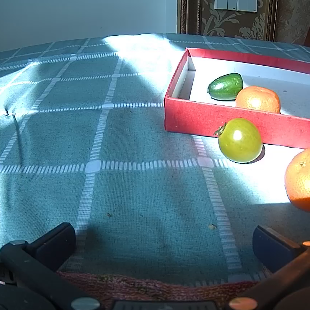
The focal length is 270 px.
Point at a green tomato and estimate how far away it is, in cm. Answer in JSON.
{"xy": [239, 139], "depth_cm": 19.5}
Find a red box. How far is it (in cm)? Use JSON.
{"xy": [280, 130], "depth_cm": 21.8}
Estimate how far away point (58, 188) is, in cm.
18.7
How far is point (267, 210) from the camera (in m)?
0.17
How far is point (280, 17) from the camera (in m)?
0.92
